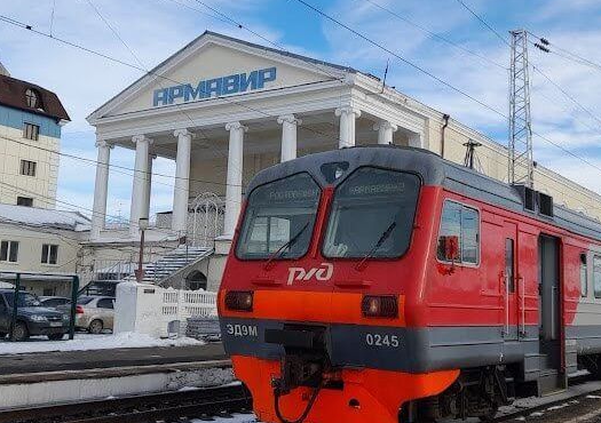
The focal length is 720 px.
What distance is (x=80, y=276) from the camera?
4218 cm

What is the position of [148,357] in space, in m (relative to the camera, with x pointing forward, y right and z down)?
(17.49, -3.71, 3.55)

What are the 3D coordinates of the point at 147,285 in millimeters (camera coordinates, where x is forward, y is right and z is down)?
(23764, -5084, 2444)

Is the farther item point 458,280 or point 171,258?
point 171,258

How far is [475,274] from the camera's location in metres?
8.08

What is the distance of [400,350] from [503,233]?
266 centimetres

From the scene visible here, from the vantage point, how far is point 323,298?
7410mm

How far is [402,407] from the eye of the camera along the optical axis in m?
7.66

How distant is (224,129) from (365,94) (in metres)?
8.91

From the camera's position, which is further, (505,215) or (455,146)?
(455,146)

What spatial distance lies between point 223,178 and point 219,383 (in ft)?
115

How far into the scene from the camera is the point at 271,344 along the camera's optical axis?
780 cm

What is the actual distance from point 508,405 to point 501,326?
1.88m

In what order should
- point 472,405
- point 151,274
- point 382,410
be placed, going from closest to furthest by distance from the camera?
point 382,410 < point 472,405 < point 151,274

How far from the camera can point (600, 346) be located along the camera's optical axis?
1212cm

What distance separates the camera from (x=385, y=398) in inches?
280

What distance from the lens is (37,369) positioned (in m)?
13.8

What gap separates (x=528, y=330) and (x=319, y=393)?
3331mm

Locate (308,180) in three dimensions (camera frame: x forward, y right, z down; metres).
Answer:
(8.38, 0.09, -0.37)

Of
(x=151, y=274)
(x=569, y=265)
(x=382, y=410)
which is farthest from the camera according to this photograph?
(x=151, y=274)

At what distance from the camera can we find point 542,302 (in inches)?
413

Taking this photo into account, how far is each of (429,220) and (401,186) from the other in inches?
20.2

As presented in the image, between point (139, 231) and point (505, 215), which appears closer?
point (505, 215)
